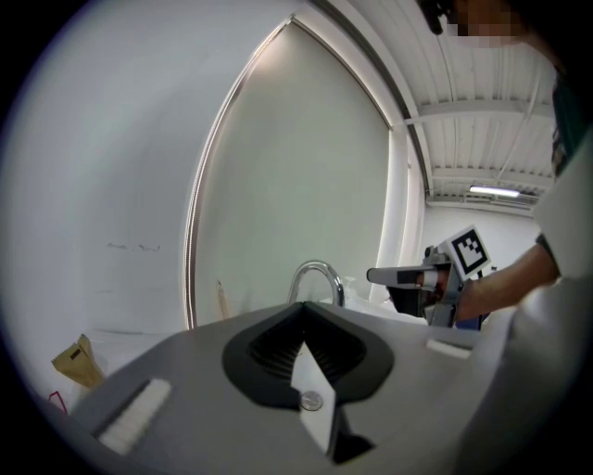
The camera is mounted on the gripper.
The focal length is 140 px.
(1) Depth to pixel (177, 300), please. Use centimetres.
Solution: It's 30.5 cm away.
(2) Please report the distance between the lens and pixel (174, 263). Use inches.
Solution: Roughly 11.8 in.
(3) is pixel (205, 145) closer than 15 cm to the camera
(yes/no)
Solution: No
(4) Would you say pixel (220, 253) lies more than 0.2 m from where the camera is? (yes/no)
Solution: Yes
